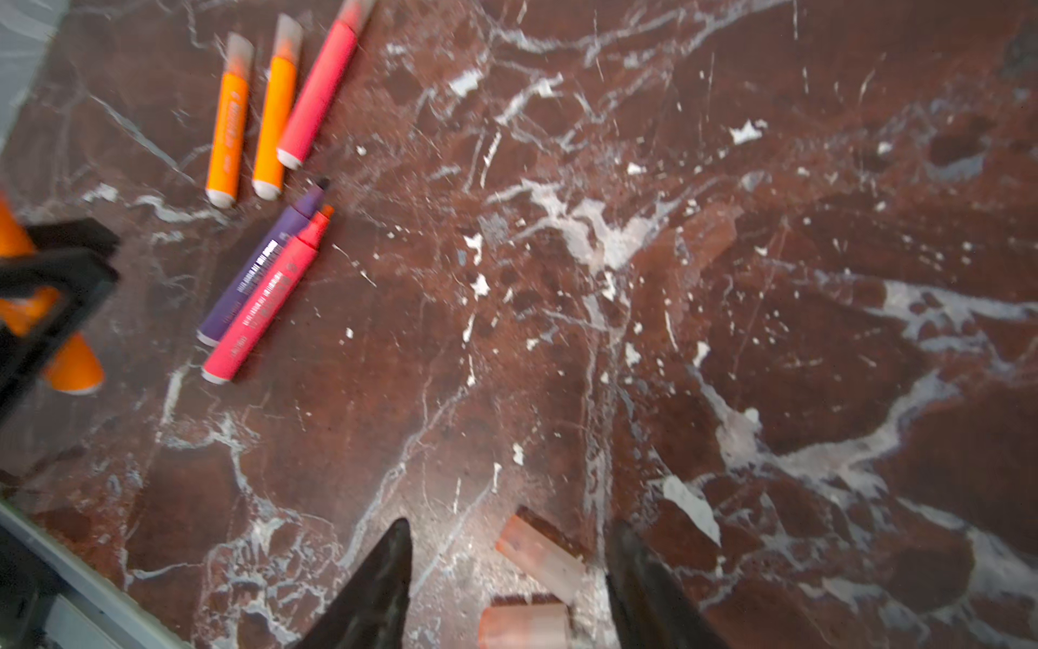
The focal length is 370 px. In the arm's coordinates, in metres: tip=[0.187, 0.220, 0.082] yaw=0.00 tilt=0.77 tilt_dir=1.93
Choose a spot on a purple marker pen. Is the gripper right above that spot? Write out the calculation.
Purple marker pen: at (297, 214)
Where the gripper would land: (555, 488)
Gap right in the image ≈ -0.152 m
Gap up in the image ≈ 0.145 m
Image right, in the arm's axes = (cos(yaw), sin(yaw)) = (cos(0.00), sin(0.00)) = (1.000, 0.000)
Image up, in the arm's axes = (-sin(yaw), cos(yaw)) = (0.000, 1.000)
Move = gap right × image right + gap up × image up = -0.152 × (1.000, 0.000) + 0.145 × (0.000, 1.000) = (-0.152, 0.145) m
New position = tip + move = (0.187, 0.220) + (-0.152, 0.145) = (0.035, 0.365) m
Length of the move = √((-0.152)² + 0.145²) = 0.210 m
Lined up (within 0.02 m)? 0.210 ≥ 0.02, so no
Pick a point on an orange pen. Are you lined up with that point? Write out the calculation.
Orange pen: at (225, 158)
Where the gripper would land: (555, 488)
Gap right in the image ≈ -0.226 m
Gap up in the image ≈ 0.199 m
Image right, in the arm's axes = (cos(yaw), sin(yaw)) = (cos(0.00), sin(0.00)) = (1.000, 0.000)
Image up, in the arm's axes = (-sin(yaw), cos(yaw)) = (0.000, 1.000)
Move = gap right × image right + gap up × image up = -0.226 × (1.000, 0.000) + 0.199 × (0.000, 1.000) = (-0.226, 0.199) m
New position = tip + move = (0.187, 0.220) + (-0.226, 0.199) = (-0.039, 0.419) m
Length of the move = √((-0.226)² + 0.199²) = 0.301 m
Lined up (within 0.02 m)? 0.301 ≥ 0.02, so no
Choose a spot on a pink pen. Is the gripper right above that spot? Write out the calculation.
Pink pen: at (340, 44)
Where the gripper would land: (555, 488)
Gap right in the image ≈ -0.134 m
Gap up in the image ≈ 0.262 m
Image right, in the arm's axes = (cos(yaw), sin(yaw)) = (cos(0.00), sin(0.00)) = (1.000, 0.000)
Image up, in the arm's axes = (-sin(yaw), cos(yaw)) = (0.000, 1.000)
Move = gap right × image right + gap up × image up = -0.134 × (1.000, 0.000) + 0.262 × (0.000, 1.000) = (-0.134, 0.262) m
New position = tip + move = (0.187, 0.220) + (-0.134, 0.262) = (0.053, 0.482) m
Length of the move = √((-0.134)² + 0.262²) = 0.294 m
Lined up (within 0.02 m)? 0.294 ≥ 0.02, so no
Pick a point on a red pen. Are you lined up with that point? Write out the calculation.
Red pen: at (272, 291)
Where the gripper would land: (555, 488)
Gap right in the image ≈ -0.167 m
Gap up in the image ≈ 0.100 m
Image right, in the arm's axes = (cos(yaw), sin(yaw)) = (cos(0.00), sin(0.00)) = (1.000, 0.000)
Image up, in the arm's axes = (-sin(yaw), cos(yaw)) = (0.000, 1.000)
Move = gap right × image right + gap up × image up = -0.167 × (1.000, 0.000) + 0.100 × (0.000, 1.000) = (-0.167, 0.100) m
New position = tip + move = (0.187, 0.220) + (-0.167, 0.100) = (0.020, 0.320) m
Length of the move = √((-0.167)² + 0.100²) = 0.195 m
Lined up (within 0.02 m)? 0.195 ≥ 0.02, so no
